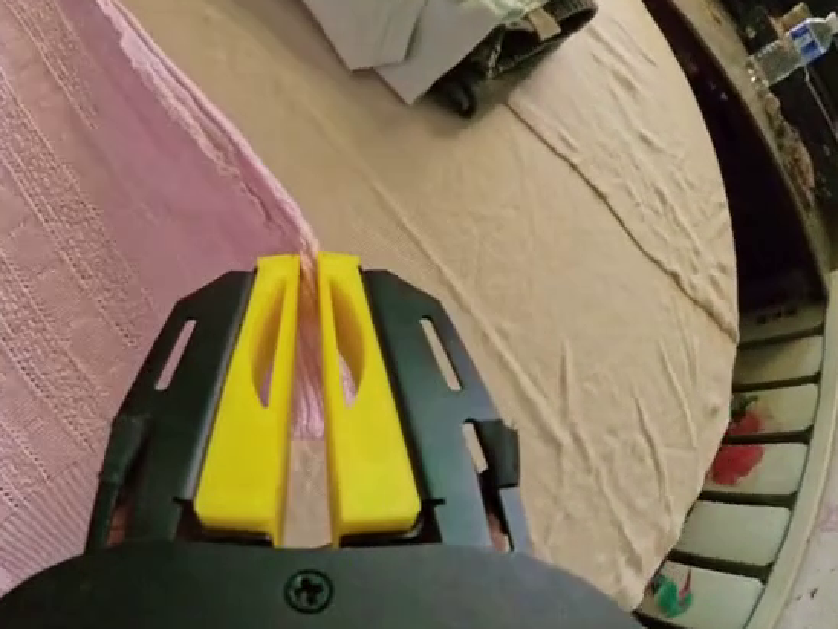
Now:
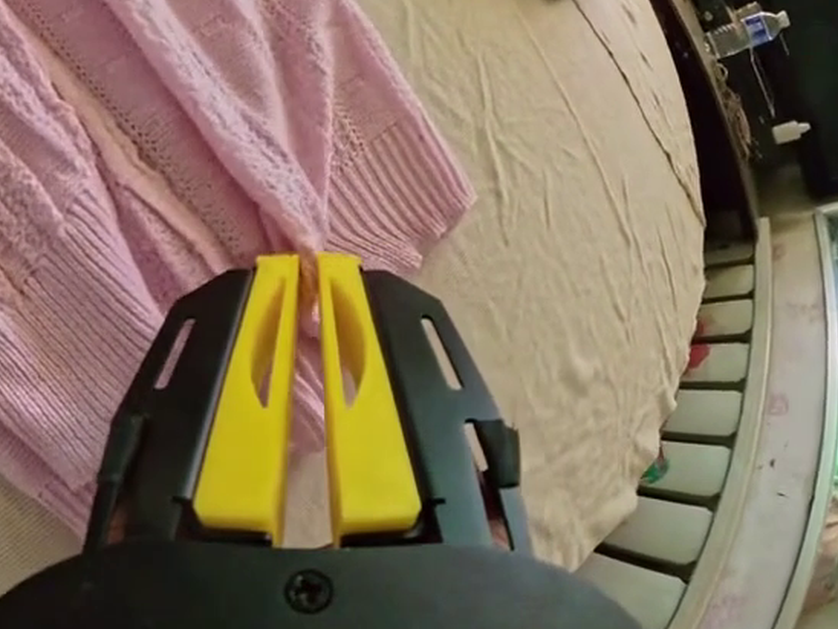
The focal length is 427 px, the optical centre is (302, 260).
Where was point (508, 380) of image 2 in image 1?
out of view
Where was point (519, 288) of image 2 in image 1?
hidden
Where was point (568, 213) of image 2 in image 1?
hidden
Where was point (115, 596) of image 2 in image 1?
on the gripper
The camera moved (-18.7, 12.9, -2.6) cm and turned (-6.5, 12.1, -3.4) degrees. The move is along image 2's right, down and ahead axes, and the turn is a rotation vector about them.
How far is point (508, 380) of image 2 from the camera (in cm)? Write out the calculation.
Same point in image 1: out of view, so can't triangulate
Estimated depth ≈ 24.0 cm
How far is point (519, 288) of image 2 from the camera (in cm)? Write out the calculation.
Same point in image 1: hidden, so can't triangulate
Estimated depth ≈ 25.2 cm
